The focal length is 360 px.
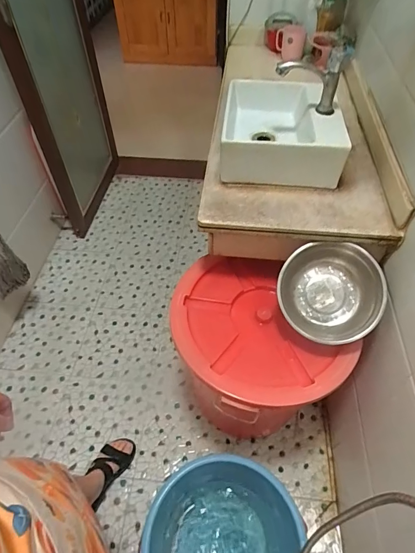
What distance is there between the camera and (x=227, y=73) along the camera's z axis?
1541mm

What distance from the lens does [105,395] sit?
1.23 metres

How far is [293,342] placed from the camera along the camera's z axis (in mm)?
852

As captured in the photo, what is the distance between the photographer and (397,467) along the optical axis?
2.383ft

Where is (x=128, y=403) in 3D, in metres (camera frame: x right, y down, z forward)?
(-0.270, 0.434, 1.214)

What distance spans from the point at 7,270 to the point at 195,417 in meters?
0.79

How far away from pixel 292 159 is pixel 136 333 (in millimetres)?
893

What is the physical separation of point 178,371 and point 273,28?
4.688 ft

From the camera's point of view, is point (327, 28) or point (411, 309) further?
point (327, 28)

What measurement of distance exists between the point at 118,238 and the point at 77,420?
841mm

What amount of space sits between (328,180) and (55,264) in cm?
122.3

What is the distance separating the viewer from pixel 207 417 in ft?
3.87

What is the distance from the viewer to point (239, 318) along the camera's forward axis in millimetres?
902

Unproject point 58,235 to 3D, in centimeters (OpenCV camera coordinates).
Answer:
(-70.7, -19.2, 168.2)

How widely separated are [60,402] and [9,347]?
313 millimetres

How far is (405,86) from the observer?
0.82 metres

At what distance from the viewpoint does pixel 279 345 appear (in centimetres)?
85.1

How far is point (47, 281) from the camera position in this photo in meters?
1.52

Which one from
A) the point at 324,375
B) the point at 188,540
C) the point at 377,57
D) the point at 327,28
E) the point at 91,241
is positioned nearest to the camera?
the point at 324,375

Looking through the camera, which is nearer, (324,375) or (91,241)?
(324,375)

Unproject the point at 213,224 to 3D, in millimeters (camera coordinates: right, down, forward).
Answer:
(14, -116, 799)

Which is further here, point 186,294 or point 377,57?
point 377,57

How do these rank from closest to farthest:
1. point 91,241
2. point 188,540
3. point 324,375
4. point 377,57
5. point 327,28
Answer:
point 324,375 → point 188,540 → point 377,57 → point 327,28 → point 91,241
